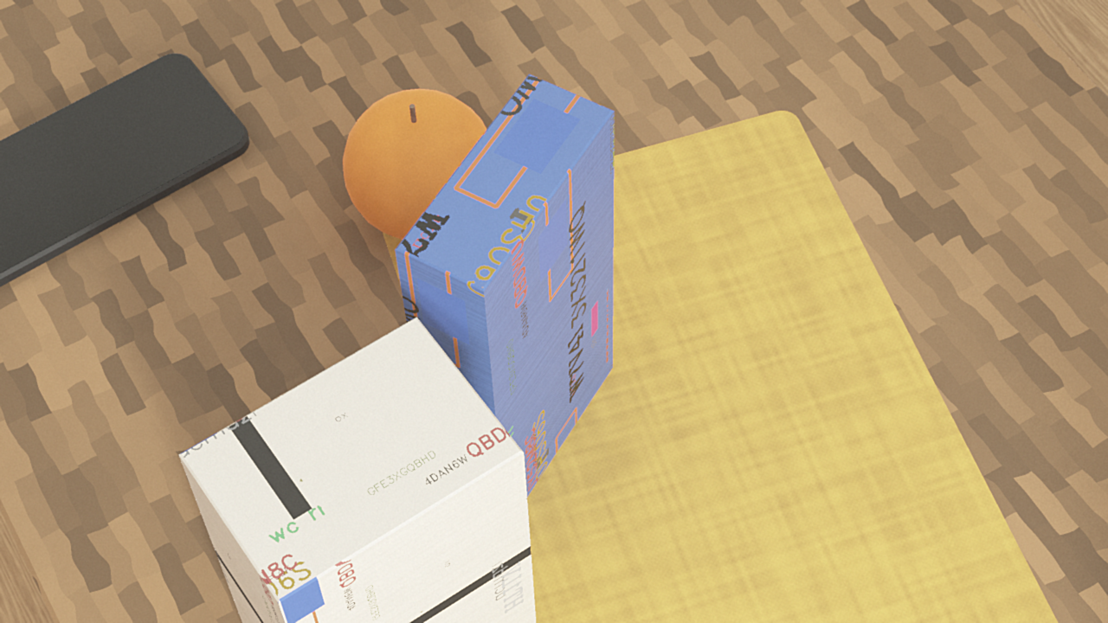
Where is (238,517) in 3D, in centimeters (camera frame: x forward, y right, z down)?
(61.9, -10.2, 6.6)

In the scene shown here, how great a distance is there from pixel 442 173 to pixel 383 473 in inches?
9.48

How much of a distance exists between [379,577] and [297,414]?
6.1 cm

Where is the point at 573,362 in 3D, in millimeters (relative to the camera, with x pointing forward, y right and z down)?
(787, 8, 21)

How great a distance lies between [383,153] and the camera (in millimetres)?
840

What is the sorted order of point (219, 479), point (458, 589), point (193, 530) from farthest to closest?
1. point (193, 530)
2. point (458, 589)
3. point (219, 479)

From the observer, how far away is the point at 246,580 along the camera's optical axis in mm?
652

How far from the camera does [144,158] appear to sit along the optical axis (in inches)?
35.70

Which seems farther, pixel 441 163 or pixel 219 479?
pixel 441 163

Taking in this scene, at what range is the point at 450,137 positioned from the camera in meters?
0.843

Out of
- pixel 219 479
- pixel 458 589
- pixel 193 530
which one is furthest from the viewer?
pixel 193 530

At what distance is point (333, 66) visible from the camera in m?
0.946

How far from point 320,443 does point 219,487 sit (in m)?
0.036

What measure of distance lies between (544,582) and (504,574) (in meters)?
0.101

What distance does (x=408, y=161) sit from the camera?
32.97 inches

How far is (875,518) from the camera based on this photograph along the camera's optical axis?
2.635ft

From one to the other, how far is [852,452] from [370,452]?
0.267m

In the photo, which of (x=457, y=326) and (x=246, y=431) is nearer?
(x=246, y=431)

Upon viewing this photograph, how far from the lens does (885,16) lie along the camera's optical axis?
3.138ft

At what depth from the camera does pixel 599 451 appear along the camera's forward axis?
82.4 centimetres

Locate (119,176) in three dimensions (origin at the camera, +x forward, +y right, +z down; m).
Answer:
(0.901, -0.203, -0.063)

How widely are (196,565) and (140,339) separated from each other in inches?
4.63
